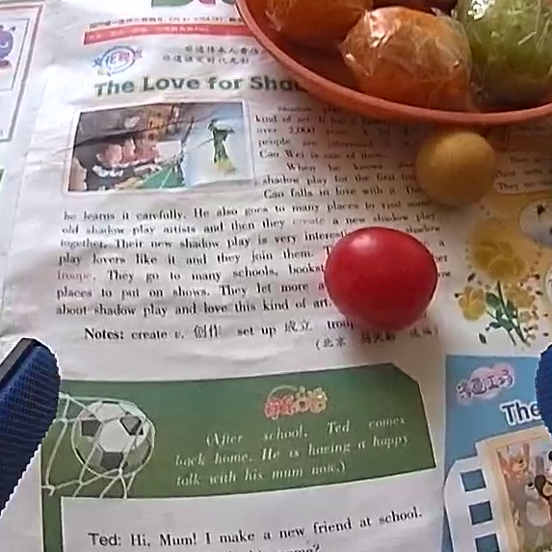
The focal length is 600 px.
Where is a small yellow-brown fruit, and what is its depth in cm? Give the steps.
Location: (458, 165)
Endpoints: (415, 167), (496, 167)
Span in pixels = 496 - 415 = 81 px
Actual span ≈ 2.6 cm
Distance = focal length × actual span / span in pixels = 600 × 2.6 / 81 = 19.3 cm
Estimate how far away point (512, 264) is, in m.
0.183
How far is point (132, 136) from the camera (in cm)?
19.9
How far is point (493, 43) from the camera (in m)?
0.200
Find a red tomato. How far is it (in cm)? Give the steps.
Location: (382, 277)
Endpoints: (326, 258), (432, 298)
Span in pixels = √((432 - 326)² + (298 - 258)²) = 113 px
Actual span ≈ 3.0 cm
Distance = focal length × actual span / span in pixels = 600 × 3.0 / 113 = 15.9 cm
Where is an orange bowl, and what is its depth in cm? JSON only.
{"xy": [340, 91], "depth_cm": 18.4}
